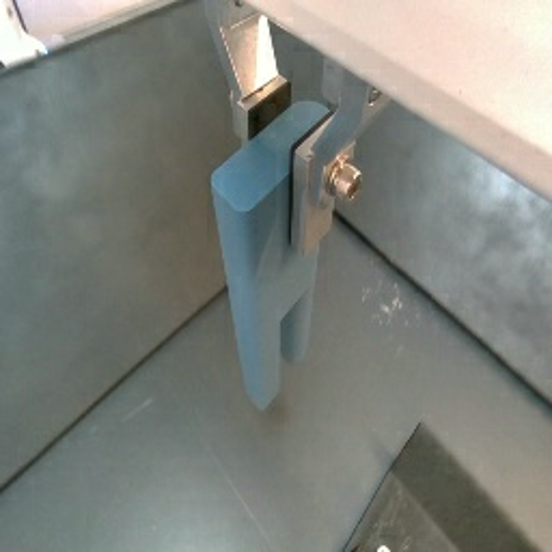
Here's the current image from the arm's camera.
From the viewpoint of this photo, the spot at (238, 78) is 129 mm away.
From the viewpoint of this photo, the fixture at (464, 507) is 252 mm away.
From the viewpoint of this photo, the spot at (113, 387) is 308 mm away.
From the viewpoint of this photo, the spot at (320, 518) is 268 mm away.
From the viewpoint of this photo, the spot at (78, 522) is 261 mm away.
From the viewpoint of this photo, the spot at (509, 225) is 334 mm away.
